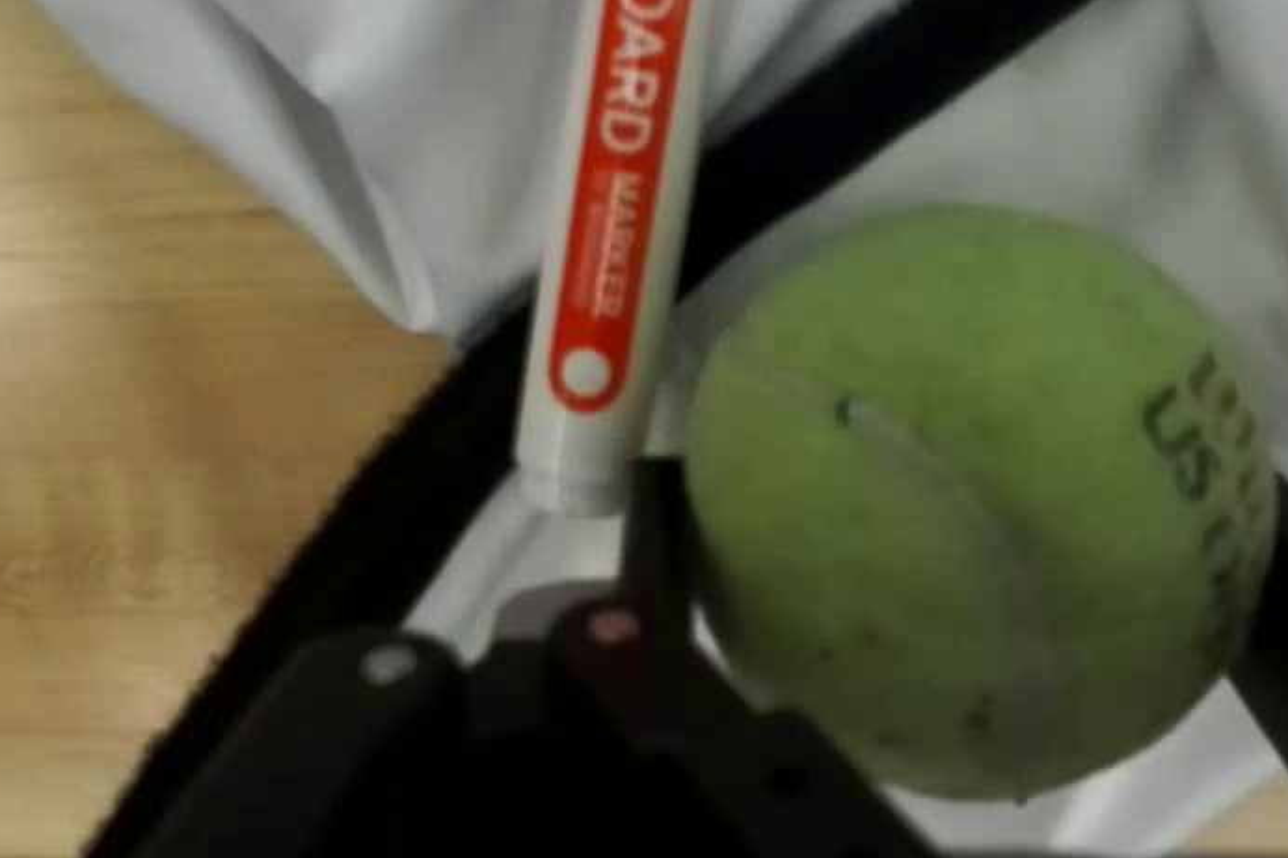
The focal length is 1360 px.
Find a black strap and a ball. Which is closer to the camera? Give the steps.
Black strap: at (939, 49), depth ≈ 15.4 cm
Ball: at (981, 460), depth ≈ 12.3 cm
Depths: 12.3 < 15.4
Closer: ball
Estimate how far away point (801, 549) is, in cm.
12.9
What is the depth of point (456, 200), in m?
0.16
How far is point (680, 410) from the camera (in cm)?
17.9
